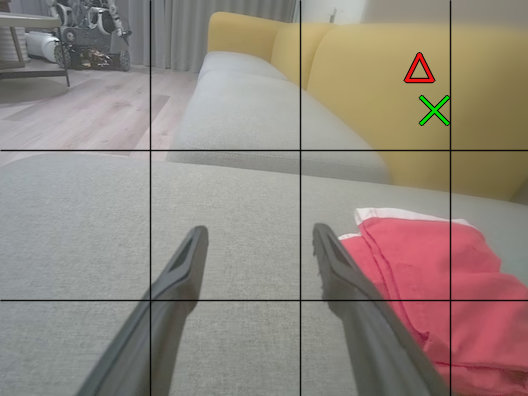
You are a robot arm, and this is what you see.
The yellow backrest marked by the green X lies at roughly 627 millimeters from the camera.
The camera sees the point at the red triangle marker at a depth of 691 millimeters.
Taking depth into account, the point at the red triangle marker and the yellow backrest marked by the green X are 143 millimeters apart.
